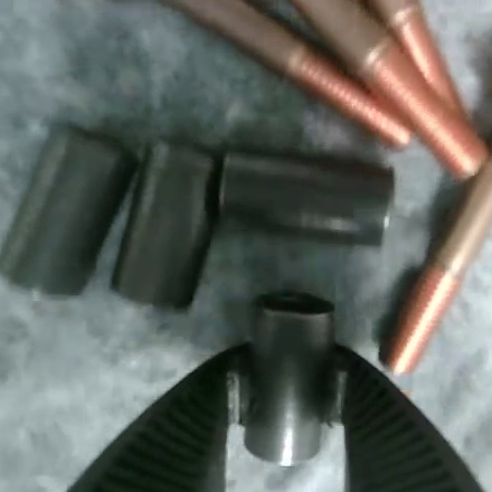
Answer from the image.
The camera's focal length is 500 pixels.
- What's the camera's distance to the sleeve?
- About 10.4 centimeters.
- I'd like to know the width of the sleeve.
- About 1.8 centimeters.
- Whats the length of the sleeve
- About 3.7 centimeters.
